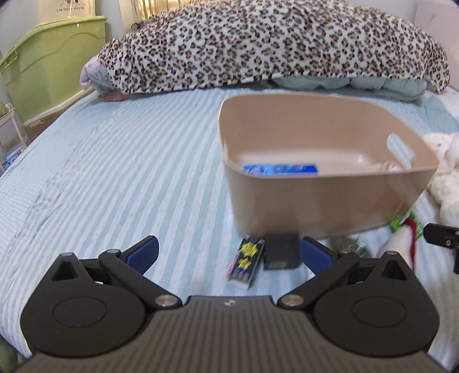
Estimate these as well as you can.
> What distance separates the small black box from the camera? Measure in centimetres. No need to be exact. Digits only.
21
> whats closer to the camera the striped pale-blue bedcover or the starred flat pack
starred flat pack
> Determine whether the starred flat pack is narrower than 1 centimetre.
No.
